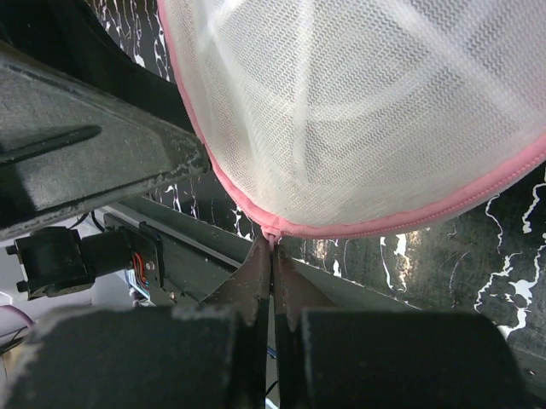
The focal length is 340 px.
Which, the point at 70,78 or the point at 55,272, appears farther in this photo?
the point at 55,272

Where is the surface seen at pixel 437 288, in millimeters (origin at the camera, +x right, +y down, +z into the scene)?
(96, 48, 197)

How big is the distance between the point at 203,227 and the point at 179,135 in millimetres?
251

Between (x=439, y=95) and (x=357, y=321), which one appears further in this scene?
(x=439, y=95)

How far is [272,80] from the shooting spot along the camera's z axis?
0.328ft

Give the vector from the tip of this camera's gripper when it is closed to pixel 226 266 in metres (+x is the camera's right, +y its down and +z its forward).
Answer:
(-0.051, 0.042, 0.206)

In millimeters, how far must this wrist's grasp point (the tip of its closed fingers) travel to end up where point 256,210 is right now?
27

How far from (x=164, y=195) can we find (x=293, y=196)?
13.50 inches

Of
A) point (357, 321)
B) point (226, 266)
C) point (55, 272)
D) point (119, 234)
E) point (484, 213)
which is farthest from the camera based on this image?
point (119, 234)

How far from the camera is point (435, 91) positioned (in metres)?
0.08

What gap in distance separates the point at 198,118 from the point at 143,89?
32 millimetres

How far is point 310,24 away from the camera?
0.289 feet

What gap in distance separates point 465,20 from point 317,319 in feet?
0.25

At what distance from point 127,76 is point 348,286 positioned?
0.637 feet

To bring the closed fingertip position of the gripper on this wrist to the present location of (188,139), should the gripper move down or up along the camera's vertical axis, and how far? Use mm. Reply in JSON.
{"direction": "up", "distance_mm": 47}

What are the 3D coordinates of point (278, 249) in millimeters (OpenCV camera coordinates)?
(1, 16, 127)

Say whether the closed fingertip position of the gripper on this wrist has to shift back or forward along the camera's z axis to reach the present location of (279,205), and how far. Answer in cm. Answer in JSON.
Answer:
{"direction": "back", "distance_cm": 2.9}

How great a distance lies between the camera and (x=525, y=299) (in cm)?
16.6

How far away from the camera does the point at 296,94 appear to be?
0.321 ft

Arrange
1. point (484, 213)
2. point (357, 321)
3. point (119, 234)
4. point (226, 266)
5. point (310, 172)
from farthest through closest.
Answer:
point (119, 234) > point (226, 266) > point (484, 213) > point (310, 172) > point (357, 321)

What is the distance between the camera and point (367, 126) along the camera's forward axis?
9.4cm

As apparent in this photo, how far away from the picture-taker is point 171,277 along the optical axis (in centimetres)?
44.6

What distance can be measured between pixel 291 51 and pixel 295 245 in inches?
7.71

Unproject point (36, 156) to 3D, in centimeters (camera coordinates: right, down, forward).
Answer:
(-8.8, -1.9, 12.1)

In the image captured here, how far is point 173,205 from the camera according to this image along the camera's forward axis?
16.23 inches

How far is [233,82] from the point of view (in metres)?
0.11

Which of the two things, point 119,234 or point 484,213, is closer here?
point 484,213
